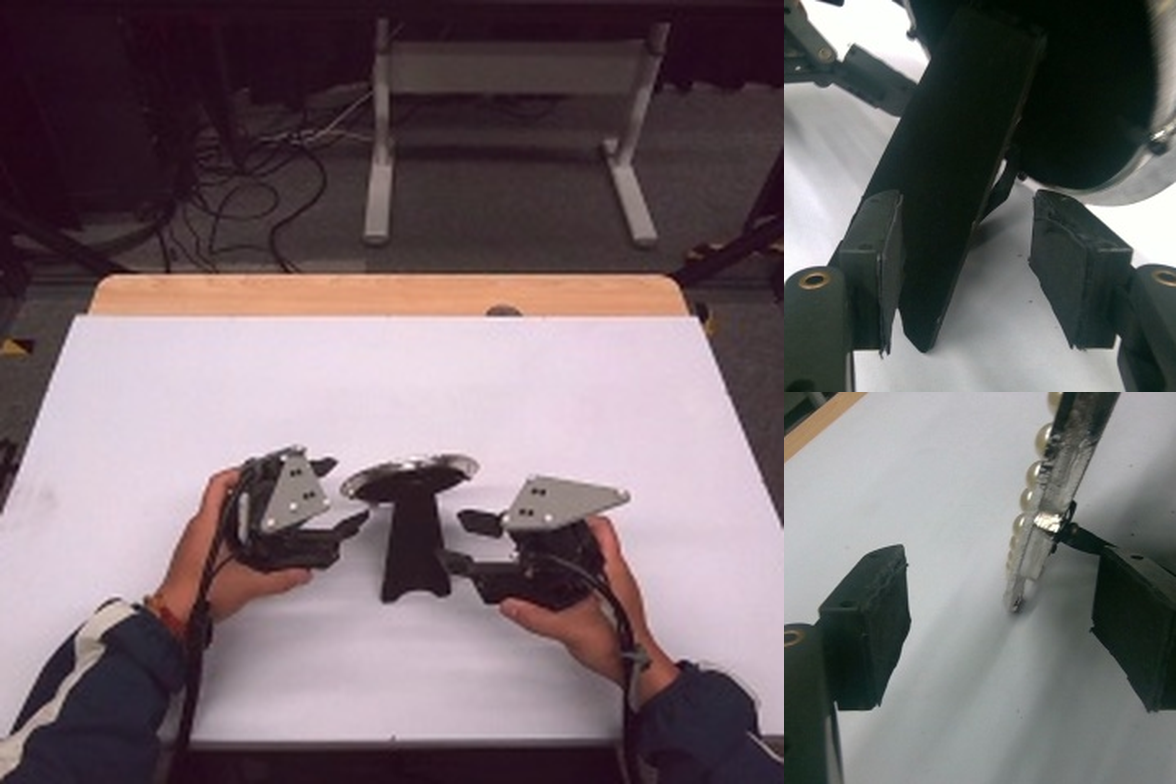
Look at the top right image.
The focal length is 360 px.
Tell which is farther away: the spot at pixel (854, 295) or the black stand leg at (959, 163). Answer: black stand leg at (959, 163)
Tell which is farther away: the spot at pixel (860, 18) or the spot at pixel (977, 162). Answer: spot at pixel (860, 18)
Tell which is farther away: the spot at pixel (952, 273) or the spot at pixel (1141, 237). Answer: spot at pixel (1141, 237)
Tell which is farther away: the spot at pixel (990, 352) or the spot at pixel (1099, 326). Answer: spot at pixel (990, 352)
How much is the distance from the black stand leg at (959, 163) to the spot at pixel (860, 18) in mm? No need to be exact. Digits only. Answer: 305
